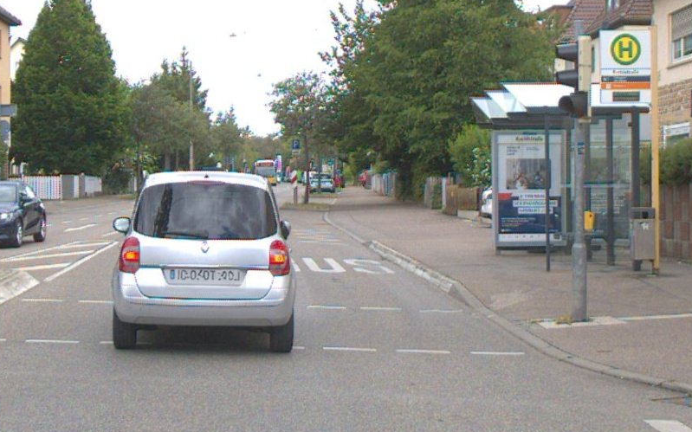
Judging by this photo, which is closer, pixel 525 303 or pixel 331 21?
pixel 525 303

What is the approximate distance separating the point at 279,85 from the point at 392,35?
529 cm

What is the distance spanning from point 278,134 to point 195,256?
160ft

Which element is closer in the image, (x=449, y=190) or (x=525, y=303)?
(x=525, y=303)

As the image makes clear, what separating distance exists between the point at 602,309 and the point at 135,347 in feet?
21.8

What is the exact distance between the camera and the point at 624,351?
13050mm

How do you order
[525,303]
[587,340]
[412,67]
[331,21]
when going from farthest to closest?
[331,21], [412,67], [525,303], [587,340]

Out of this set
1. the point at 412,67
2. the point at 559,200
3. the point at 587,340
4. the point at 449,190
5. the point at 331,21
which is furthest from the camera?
the point at 331,21

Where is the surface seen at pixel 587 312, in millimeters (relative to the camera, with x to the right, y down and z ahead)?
(2643, 1004, 15627)

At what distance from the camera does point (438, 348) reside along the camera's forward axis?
13.4 meters

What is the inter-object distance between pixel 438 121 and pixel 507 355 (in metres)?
42.5

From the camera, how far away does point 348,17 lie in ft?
204

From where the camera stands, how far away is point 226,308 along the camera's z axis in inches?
463

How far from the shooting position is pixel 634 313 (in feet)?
52.6

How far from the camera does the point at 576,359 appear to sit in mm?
12691

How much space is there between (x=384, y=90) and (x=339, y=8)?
592 centimetres

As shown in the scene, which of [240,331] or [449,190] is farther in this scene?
[449,190]

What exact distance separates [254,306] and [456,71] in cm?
4407

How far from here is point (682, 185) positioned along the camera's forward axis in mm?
24398

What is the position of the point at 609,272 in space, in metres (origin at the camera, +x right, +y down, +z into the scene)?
(3.84, 0.78, 20.88)

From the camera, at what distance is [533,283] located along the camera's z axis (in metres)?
19.3

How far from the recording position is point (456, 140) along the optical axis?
56.0m

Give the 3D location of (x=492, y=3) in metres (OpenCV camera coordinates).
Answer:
(6.45, -9.03, 62.41)
